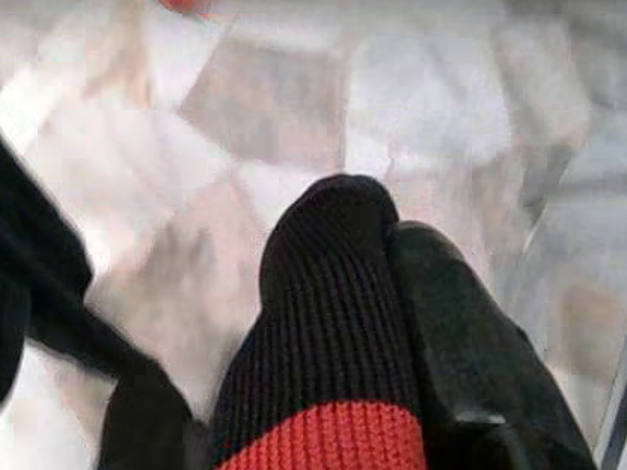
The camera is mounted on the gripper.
### From the viewpoint of this shot, is the surface at (493, 39) under 80 cm away?
a: No b: Yes
a

### Please determine how far apart the surface at (556, 59) and the surface at (493, 39) are.
a: 11 cm b: 5 cm
a

### the surface at (556, 59) further from lens than the surface at (546, 226)
a: No b: Yes
b

### Which object lies further away from the lens, the surface at (418, 329) or the surface at (143, 277)?
a: the surface at (418, 329) b: the surface at (143, 277)
b

### Could you check if the surface at (155, 103) is closer to the camera than 250 cm?
a: Yes b: No
a

